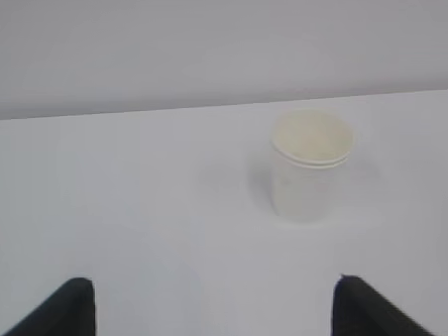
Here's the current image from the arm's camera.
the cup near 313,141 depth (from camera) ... 441 mm
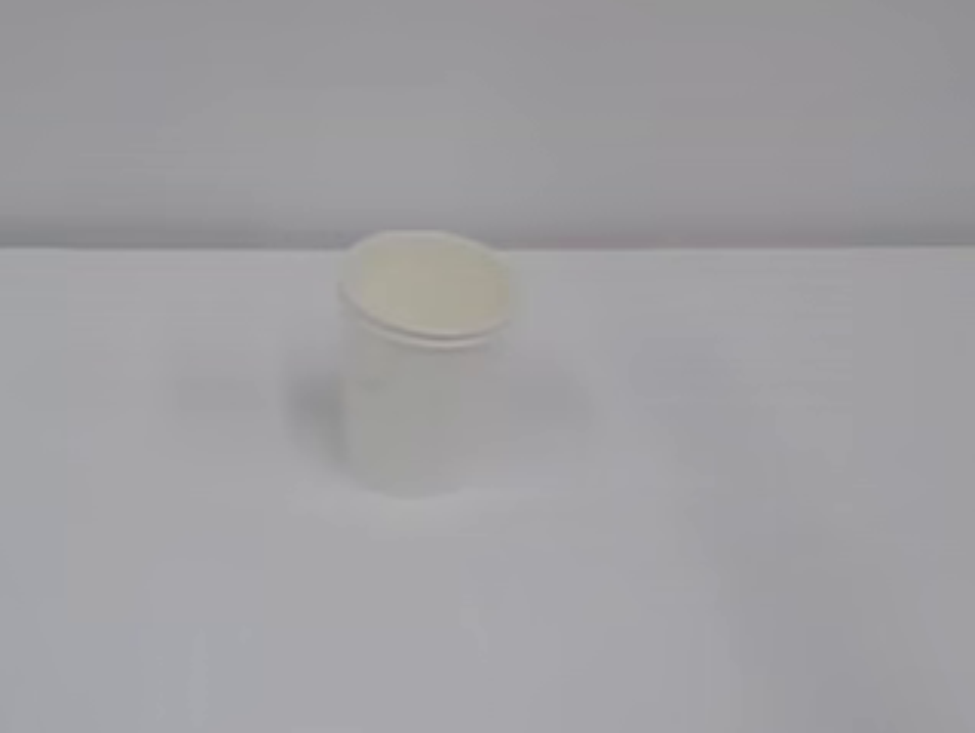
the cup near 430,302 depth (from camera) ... 586 mm
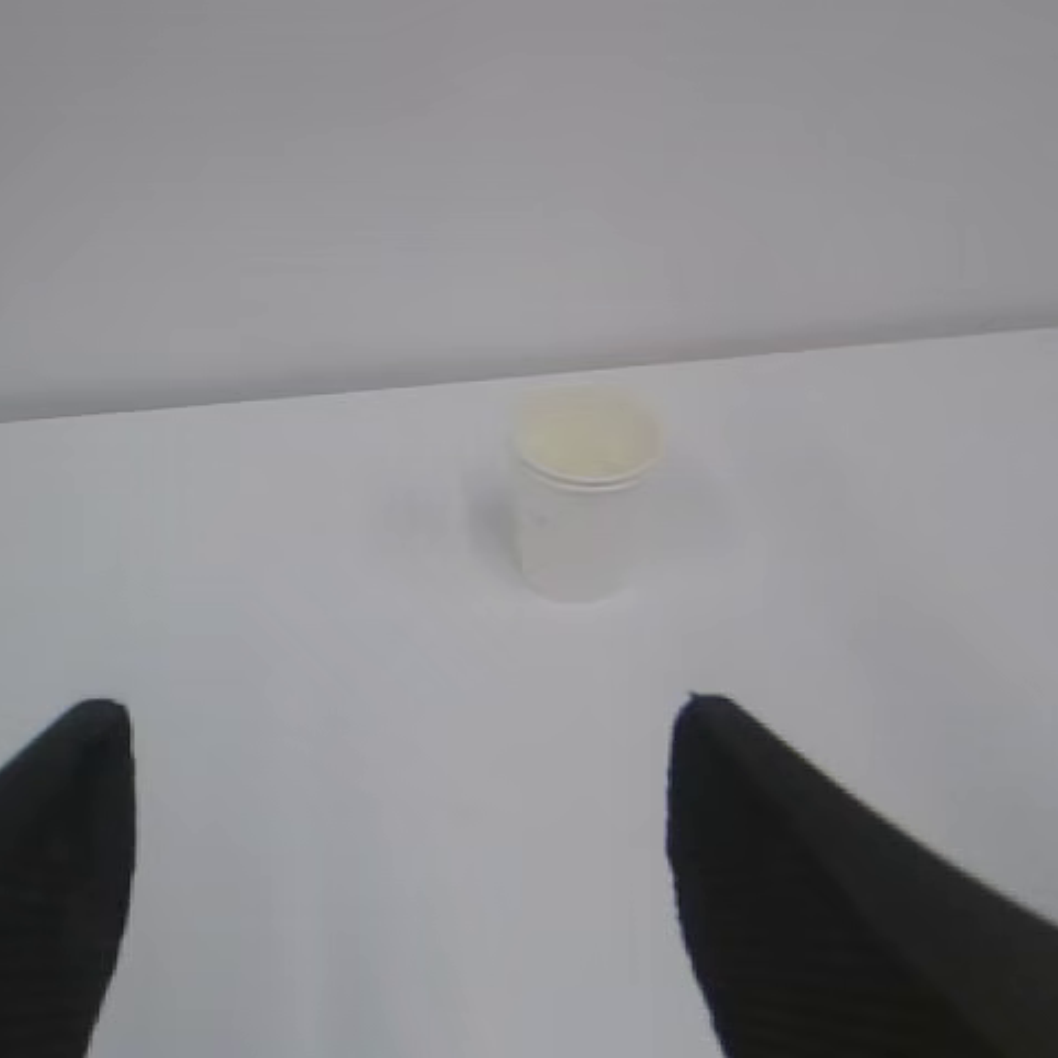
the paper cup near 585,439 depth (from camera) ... 510 mm
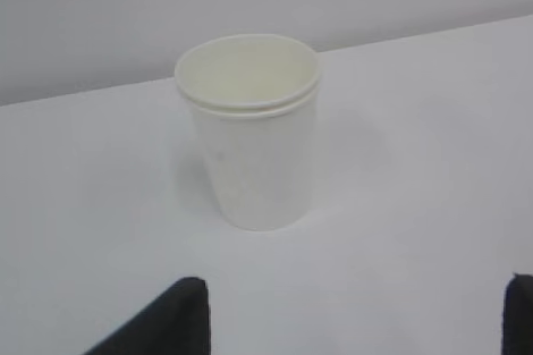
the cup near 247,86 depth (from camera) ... 303 mm
